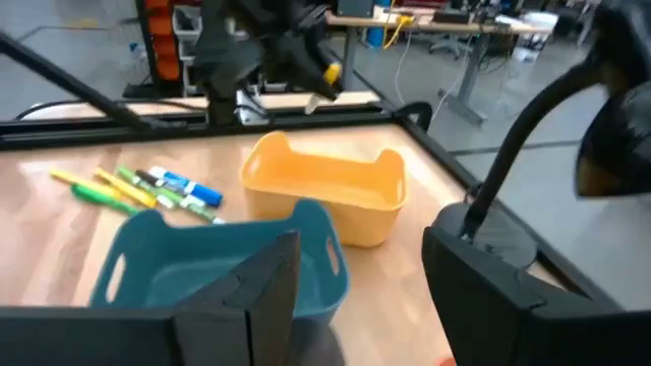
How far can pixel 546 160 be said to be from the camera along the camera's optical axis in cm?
244.5

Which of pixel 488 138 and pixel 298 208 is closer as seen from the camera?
pixel 298 208

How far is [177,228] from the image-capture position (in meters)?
0.347

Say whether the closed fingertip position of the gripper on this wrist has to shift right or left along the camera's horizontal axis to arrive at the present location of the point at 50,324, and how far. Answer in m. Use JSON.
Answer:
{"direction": "left", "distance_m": 0.040}

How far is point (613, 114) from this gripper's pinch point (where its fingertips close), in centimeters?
25.1

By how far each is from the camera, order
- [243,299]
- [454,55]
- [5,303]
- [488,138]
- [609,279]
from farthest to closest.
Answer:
[454,55], [488,138], [609,279], [5,303], [243,299]

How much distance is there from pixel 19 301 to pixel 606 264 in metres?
2.211

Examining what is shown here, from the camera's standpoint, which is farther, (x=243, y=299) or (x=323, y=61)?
(x=323, y=61)

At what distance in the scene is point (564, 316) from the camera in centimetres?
5.2

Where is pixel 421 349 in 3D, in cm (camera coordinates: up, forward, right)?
(-16.2, 31.8, 9.3)

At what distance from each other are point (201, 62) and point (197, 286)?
0.347 meters

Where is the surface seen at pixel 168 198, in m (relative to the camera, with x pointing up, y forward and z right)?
(-0.020, 0.452, -0.220)

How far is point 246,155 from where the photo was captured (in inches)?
22.34

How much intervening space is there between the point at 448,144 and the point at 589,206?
0.952 m

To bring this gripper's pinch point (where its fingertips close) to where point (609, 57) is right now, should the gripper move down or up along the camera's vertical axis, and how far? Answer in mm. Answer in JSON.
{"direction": "up", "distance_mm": 117}

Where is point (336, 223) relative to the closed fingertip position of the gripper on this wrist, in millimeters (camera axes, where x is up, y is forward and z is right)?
(-27, 277, 0)

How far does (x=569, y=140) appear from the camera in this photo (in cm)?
276.0

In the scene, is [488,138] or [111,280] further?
[488,138]

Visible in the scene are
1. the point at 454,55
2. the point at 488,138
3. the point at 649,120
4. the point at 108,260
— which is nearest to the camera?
the point at 649,120

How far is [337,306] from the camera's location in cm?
25.9

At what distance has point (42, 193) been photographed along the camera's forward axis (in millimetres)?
442

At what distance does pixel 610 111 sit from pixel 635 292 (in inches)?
74.36

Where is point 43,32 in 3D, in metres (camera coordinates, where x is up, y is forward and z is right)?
(1.570, 3.336, -2.925)

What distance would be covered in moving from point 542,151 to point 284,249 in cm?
300.0

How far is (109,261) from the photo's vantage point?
275 mm

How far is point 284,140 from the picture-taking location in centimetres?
47.8

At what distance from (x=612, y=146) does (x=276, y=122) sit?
1.676 feet
